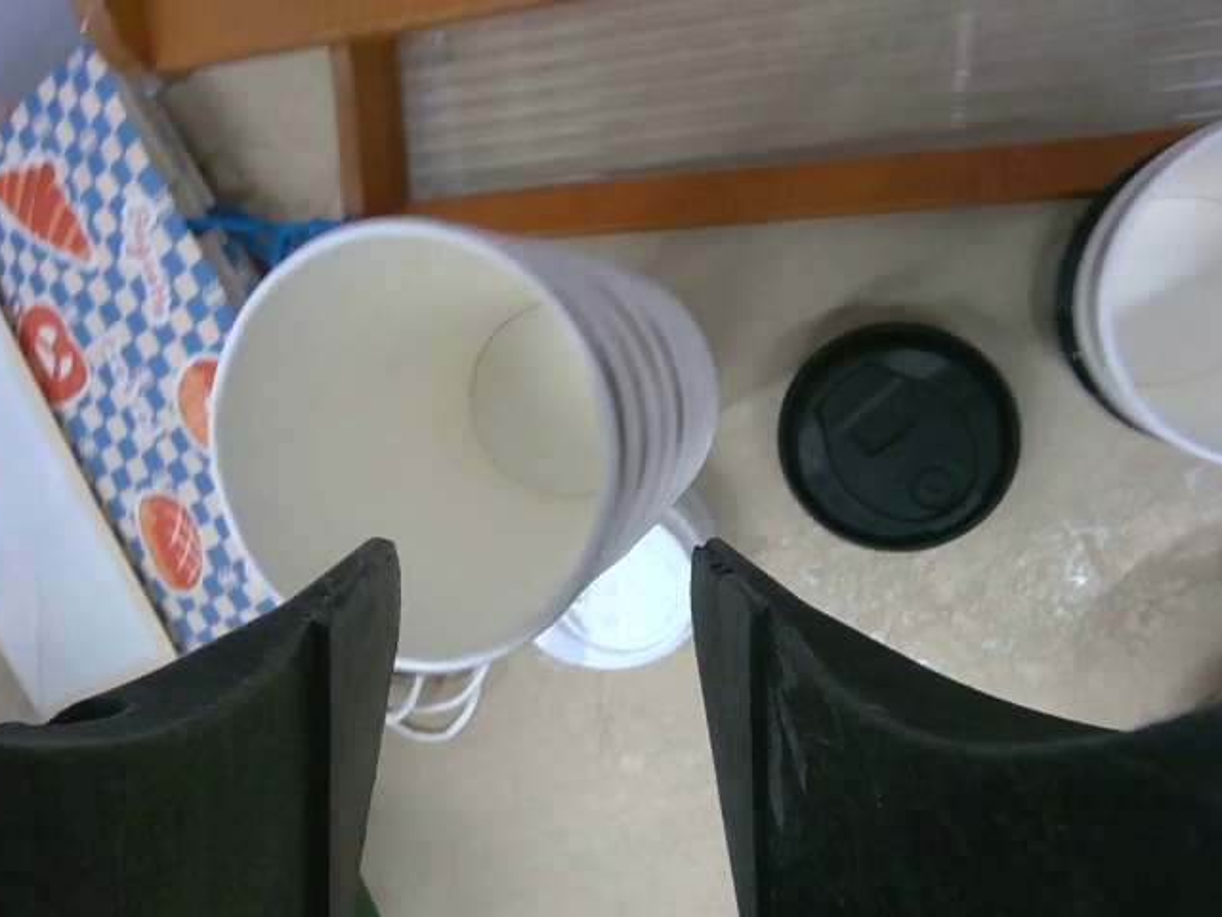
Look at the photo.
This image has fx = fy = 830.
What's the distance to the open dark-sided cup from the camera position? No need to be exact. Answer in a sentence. From the viewpoint of this photo, the open dark-sided cup is 27 cm away.
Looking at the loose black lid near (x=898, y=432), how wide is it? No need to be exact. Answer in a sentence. The width across the loose black lid near (x=898, y=432) works out to 9 cm.
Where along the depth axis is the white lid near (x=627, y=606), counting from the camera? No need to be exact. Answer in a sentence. From the look of it, the white lid near (x=627, y=606) is 35 cm from the camera.
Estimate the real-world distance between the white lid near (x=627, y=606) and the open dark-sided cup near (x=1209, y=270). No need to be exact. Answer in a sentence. A string stretched from the white lid near (x=627, y=606) to the open dark-sided cup would measure 23 cm.
